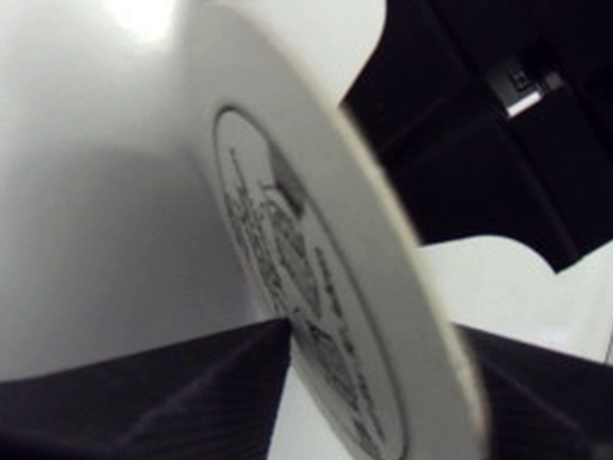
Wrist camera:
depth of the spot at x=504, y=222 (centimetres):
9.6
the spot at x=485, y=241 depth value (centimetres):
23.9
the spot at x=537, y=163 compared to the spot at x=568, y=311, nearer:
spot at x=537, y=163
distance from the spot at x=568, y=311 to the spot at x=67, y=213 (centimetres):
30.7
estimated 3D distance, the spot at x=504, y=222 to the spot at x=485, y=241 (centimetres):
15.1
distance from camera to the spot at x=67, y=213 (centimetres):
11.4
